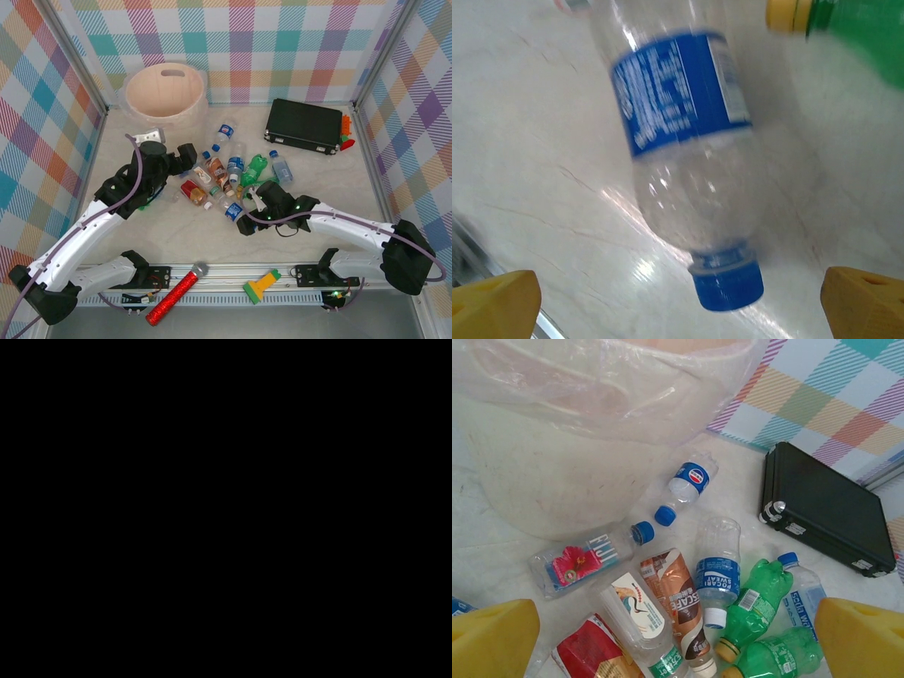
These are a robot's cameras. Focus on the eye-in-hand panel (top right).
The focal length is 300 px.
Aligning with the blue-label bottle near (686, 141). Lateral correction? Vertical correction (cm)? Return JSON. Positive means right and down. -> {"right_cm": 0.3, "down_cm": -3.3}
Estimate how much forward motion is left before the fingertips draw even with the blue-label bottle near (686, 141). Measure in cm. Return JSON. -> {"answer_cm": 3.8}
